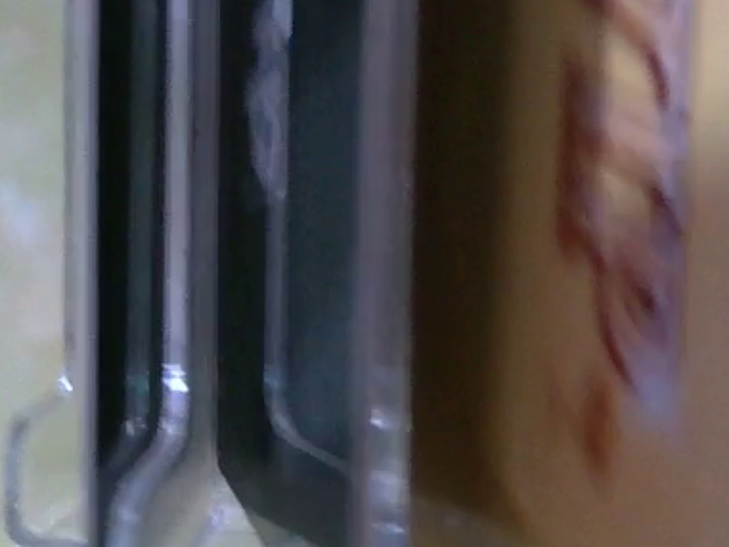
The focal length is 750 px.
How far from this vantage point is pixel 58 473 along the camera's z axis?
11.7 centimetres

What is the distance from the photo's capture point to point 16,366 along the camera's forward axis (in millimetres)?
119

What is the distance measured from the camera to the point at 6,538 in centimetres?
11.9

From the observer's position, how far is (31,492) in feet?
0.388
